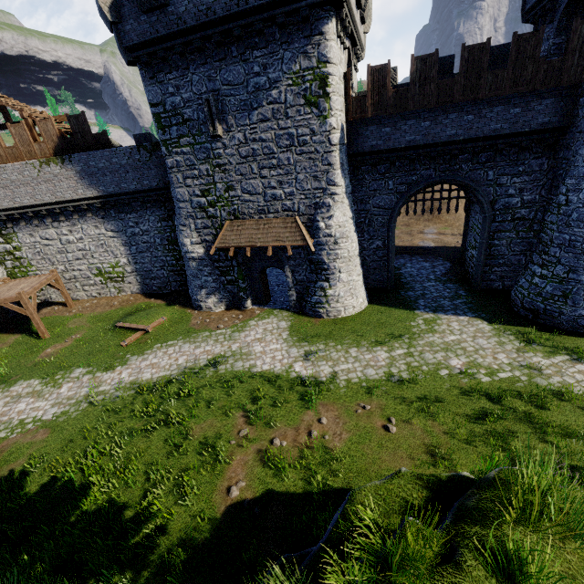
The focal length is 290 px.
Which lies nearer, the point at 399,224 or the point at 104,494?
the point at 104,494

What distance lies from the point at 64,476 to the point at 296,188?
15019 millimetres

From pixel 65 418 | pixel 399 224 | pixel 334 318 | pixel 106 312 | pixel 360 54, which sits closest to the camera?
pixel 65 418

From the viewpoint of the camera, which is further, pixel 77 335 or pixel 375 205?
pixel 77 335

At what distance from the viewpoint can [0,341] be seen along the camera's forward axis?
61.4 feet

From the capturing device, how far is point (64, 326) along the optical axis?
19484 mm

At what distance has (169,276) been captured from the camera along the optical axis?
2217 cm

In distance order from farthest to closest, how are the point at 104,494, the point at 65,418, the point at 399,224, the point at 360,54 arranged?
the point at 399,224 → the point at 360,54 → the point at 65,418 → the point at 104,494

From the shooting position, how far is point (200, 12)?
1241 cm

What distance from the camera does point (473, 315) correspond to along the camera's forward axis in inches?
608

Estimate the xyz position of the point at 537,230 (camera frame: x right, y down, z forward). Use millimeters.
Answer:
(13185, -3302, 15656)

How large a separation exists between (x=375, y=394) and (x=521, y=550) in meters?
7.81

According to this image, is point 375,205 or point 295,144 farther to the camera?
point 375,205

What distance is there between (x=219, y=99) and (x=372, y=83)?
751cm

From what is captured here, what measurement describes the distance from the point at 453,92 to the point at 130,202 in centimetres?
1968

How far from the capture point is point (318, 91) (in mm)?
12898

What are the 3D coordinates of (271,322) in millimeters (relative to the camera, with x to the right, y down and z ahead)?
(-1222, 1819, 17375)

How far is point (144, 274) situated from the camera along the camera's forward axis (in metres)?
22.1

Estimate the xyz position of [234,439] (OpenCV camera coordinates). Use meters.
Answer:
(-2.07, 5.28, 10.45)

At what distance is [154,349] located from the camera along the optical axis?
16.4 m

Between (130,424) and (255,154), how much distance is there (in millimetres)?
13538

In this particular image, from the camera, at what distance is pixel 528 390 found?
35.3ft

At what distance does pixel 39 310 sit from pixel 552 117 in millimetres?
32976
